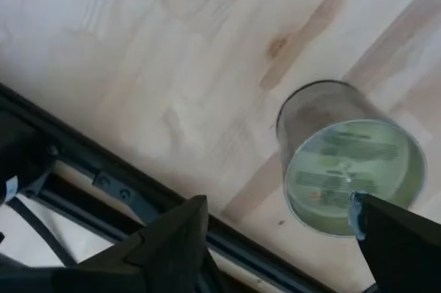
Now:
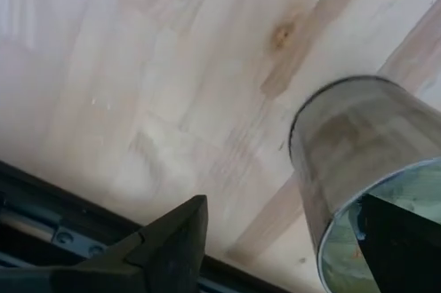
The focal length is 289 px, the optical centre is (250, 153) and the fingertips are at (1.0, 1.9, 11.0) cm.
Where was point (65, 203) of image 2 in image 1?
[105, 156]
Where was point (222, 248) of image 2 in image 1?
[219, 207]
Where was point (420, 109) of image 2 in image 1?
[364, 105]
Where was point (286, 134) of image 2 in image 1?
[275, 118]
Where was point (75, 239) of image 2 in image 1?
[110, 182]
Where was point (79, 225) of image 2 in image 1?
[115, 172]
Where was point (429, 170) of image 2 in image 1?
[359, 137]
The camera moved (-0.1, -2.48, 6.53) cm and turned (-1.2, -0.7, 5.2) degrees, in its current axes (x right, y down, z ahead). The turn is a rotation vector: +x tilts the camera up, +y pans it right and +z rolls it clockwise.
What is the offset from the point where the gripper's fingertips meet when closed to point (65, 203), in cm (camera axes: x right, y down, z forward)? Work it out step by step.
Same point in image 1: (105, 156)
Lens distortion: small
With the camera's turn undone = (105, 156) rotated by (1.2, 0.7, -5.2) degrees = (110, 163)
Parallax in x = 110 - 65 = 45 px
Pixels from centre = 110 - 250 = -140 px
Depth = (focal length * move right - pixels from centre * move ahead) / parallax = (289 * (-0.1) - (-140) * 6.53) / 45 = (-28.9 - (-914.2)) / 45 = 885.3 / 45 = 19.7 cm
Right of the camera: about -12.8 cm
Down from the camera: about 3.5 cm
From the fingertips = (right, down, depth) - fingertips = (-12.8, 3.5, 19.7) - (1.0, 1.9, 11.0) = (-13.8, 1.6, 8.7) cm
Between the fingers? no
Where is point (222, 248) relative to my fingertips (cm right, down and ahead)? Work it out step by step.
Same point in image 1: (219, 207)
Lens distortion: small
With the camera's turn undone = (219, 207) rotated by (1.2, 0.7, -5.2) degrees = (227, 203)
Parallax in y = 203 - 248 = -45 px
Pixels from centre = 203 - 153 = 50 px
Depth = (focal length * move down - pixels from centre * move ahead) / parallax = (289 * (-2.48) - 50 * 6.53) / (-45) = (-716.72 - 326.5) / (-45) = -1043.22 / (-45) = 23.2 cm
Right of the camera = (x - centre x) * depth / focal length = (222 - 250) * 23.2 / 289 = -2.2 cm
Down from the camera = (y - centre y) * depth / focal length = (248 - 153) * 23.2 / 289 = 7.6 cm
From the fingertips = (right, down, depth) - fingertips = (-2.2, 7.6, 23.2) - (1.0, 1.9, 11.0) = (-3.2, 5.7, 12.2) cm
Between the fingers? no
